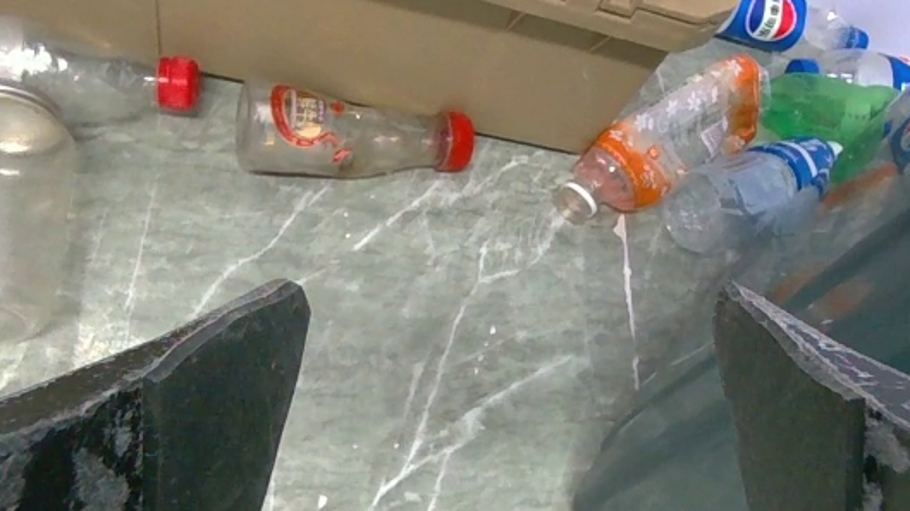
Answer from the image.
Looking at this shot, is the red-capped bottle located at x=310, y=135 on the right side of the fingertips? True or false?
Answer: False
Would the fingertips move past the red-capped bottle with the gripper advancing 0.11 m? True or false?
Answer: False
